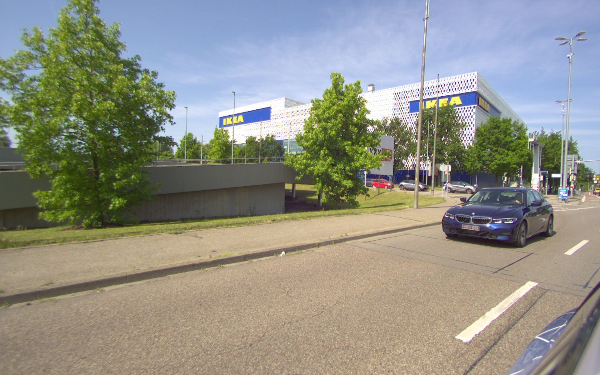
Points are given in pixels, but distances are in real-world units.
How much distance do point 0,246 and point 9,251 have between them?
1.35ft

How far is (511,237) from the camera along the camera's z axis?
7299 millimetres

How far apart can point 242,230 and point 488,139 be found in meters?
70.4

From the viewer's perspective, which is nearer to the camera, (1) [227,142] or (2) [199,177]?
(2) [199,177]

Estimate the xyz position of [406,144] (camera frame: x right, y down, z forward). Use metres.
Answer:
(27.56, -9.38, 77.36)

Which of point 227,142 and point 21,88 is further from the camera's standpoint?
point 227,142

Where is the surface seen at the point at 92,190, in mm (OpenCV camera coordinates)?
(-6821, 196, 10414)

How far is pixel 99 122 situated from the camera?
9155mm

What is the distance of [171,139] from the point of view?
12070 millimetres

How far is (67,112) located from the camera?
29.1 feet

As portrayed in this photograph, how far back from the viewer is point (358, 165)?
57.6 feet

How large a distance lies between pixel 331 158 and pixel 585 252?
454 inches

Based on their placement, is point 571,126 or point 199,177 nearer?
point 199,177

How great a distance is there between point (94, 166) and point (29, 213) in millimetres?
3883

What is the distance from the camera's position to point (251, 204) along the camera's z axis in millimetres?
19322

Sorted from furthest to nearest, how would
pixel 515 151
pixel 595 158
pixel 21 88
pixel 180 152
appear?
1. pixel 180 152
2. pixel 515 151
3. pixel 595 158
4. pixel 21 88

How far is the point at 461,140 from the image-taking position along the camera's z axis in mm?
68643

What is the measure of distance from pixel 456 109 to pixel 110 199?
2936 inches

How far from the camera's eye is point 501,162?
60.3 m

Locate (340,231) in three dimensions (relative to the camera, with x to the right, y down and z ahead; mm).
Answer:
(1232, 1247, 8533)

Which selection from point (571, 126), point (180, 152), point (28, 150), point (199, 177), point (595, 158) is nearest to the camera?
point (28, 150)

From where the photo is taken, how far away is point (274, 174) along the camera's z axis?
1952cm

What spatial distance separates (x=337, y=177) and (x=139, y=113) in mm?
11450
